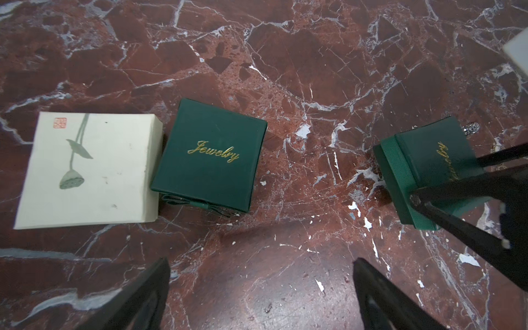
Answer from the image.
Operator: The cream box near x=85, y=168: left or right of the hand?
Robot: It's left for the cream box near x=85, y=168.
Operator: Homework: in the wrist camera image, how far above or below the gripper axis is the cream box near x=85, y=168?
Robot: Target offset 1.8 centimetres up.
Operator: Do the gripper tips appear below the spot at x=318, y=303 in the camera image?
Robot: No.
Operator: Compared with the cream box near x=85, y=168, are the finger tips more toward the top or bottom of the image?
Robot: The finger tips are closer to the bottom edge than the cream box near x=85, y=168.
